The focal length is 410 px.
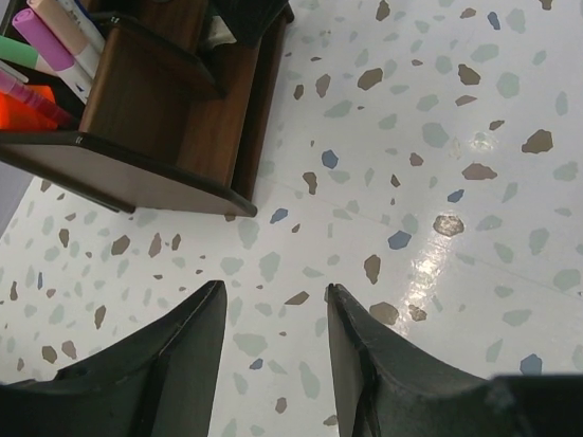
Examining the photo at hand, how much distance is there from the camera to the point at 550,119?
262 mm

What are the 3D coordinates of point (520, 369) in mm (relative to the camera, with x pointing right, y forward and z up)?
(131, 231, -87)

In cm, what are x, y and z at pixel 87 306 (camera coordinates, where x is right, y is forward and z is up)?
(-17.7, 35.8, -7.6)

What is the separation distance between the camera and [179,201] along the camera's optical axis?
12.31 inches

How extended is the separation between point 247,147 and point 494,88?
7.31 inches

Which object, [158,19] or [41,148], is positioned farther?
[158,19]

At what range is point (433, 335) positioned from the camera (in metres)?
0.252

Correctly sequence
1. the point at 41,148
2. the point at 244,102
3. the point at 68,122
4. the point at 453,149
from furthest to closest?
the point at 244,102
the point at 453,149
the point at 68,122
the point at 41,148

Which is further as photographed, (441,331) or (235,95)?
(235,95)

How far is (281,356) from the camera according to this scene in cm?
28.4

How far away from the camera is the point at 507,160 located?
0.265m

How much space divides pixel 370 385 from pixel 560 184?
242 mm

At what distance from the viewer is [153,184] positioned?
0.275 meters

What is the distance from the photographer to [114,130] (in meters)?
0.244

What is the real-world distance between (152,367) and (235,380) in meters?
0.233

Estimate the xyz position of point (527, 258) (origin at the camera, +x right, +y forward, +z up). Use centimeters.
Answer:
(14.3, 24.5, -2.4)

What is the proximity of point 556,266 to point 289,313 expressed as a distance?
0.170m

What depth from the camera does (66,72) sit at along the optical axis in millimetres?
233

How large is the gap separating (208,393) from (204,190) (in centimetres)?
17.1

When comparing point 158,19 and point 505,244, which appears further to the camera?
point 158,19

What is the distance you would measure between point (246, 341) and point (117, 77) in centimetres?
19.1

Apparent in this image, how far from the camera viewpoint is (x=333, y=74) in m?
0.331

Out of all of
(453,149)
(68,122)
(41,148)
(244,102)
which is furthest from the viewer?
(244,102)
